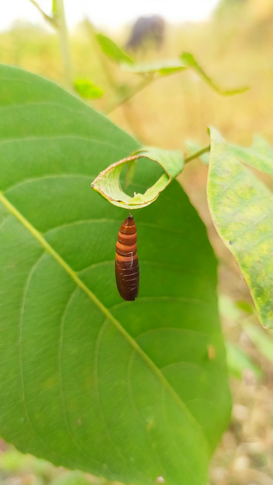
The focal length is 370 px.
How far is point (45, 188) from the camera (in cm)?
10.5
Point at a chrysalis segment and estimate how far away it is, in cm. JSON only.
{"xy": [127, 261], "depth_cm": 10.6}
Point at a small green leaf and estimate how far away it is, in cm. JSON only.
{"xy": [151, 193], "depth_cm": 8.2}
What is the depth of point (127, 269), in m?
0.105
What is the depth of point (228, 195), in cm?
8.4
